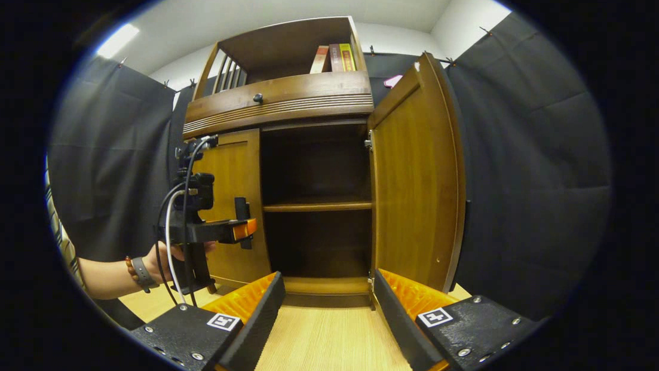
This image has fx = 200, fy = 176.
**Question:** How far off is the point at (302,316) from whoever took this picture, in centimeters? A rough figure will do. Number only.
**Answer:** 44

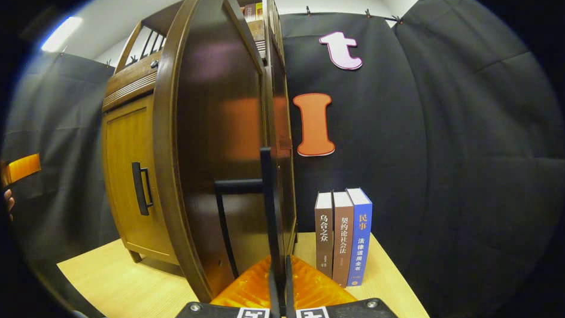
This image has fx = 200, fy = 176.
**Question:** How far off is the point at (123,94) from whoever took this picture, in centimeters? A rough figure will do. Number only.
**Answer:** 39

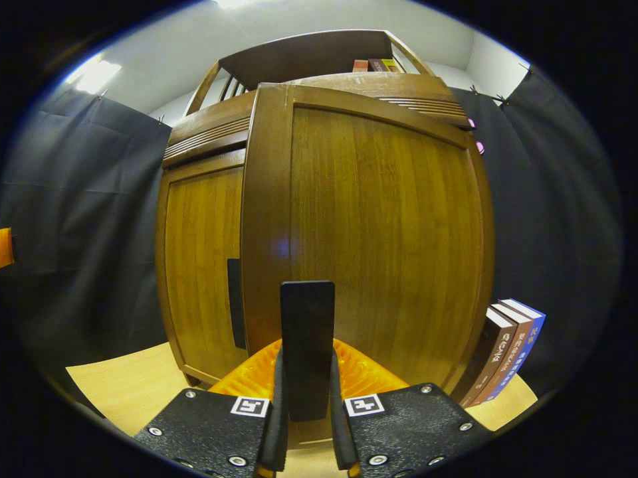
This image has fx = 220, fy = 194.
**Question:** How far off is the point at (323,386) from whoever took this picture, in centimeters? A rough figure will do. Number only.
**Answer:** 10

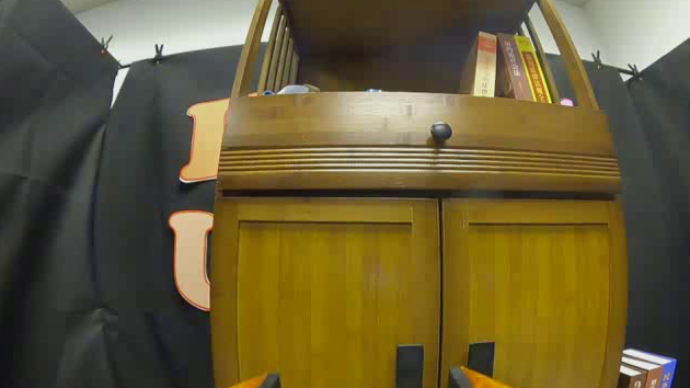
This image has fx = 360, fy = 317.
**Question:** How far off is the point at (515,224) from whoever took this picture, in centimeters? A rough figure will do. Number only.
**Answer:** 41

